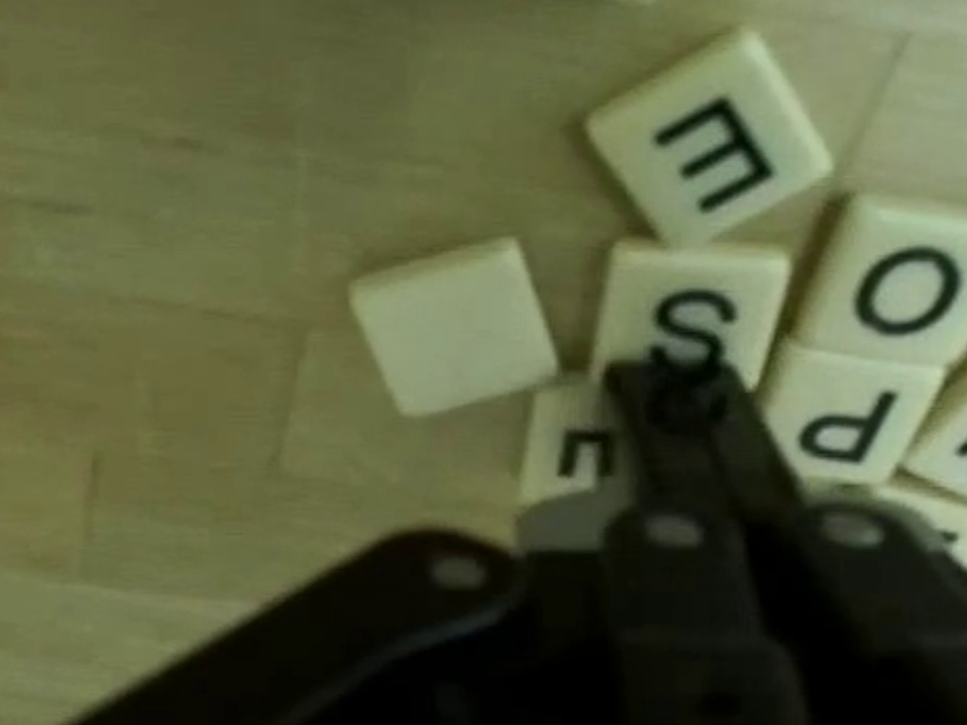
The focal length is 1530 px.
Quick check: width of the plain block near (454, 326)? [millimeters]
19mm
What depth does the camera see the plain block near (454, 326) at? [millimeters]
166mm
